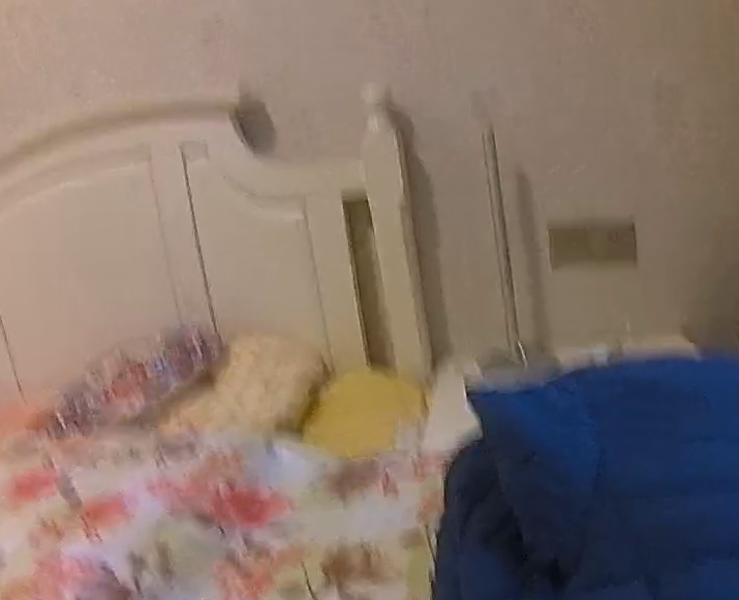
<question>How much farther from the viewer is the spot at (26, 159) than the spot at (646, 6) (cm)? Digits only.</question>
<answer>24.2</answer>
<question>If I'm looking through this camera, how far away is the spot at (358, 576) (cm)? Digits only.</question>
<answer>43.2</answer>
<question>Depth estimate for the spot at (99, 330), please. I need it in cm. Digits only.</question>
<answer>141.4</answer>
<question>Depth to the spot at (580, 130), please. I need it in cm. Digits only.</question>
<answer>118.4</answer>
